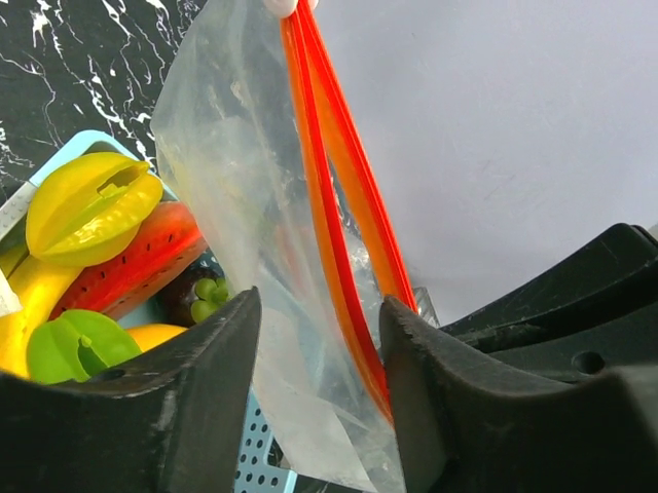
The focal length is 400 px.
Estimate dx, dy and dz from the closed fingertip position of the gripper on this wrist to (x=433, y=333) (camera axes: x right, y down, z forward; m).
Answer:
(0.030, 0.002, -0.048)

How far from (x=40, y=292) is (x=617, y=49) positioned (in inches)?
28.63

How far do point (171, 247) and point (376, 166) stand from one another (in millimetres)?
563

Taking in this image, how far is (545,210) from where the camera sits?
66.5cm

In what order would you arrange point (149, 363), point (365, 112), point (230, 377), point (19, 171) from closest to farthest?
point (149, 363) → point (230, 377) → point (19, 171) → point (365, 112)

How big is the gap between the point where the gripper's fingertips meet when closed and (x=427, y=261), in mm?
689

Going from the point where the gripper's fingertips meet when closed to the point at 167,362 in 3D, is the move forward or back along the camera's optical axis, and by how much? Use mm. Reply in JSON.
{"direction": "back", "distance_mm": 67}

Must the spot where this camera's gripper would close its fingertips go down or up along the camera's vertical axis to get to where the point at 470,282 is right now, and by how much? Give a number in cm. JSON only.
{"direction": "down", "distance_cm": 4.6}

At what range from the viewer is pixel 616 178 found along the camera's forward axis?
0.602 metres

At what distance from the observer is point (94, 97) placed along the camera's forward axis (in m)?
0.369

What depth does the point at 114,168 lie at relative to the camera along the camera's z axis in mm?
259

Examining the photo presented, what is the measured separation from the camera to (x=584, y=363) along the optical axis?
0.464ft

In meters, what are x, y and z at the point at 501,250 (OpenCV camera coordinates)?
(0.324, 0.001, 0.724)

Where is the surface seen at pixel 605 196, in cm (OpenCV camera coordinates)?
(43.9, -8.2, 61.7)

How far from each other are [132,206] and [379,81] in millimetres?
586

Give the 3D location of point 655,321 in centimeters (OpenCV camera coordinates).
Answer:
(11.5, 2.5, 13.7)

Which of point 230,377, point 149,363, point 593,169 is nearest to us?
point 149,363

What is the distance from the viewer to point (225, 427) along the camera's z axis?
0.339 feet

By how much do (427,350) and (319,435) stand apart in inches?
5.20

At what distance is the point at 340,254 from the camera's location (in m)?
0.133

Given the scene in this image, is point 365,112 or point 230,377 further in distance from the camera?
point 365,112

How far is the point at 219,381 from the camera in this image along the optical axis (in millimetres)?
97

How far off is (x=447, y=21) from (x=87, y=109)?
555 millimetres

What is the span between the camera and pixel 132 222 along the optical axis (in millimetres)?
256

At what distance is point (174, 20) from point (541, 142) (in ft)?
1.826

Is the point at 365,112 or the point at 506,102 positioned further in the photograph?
the point at 365,112

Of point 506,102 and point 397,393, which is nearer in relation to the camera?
point 397,393
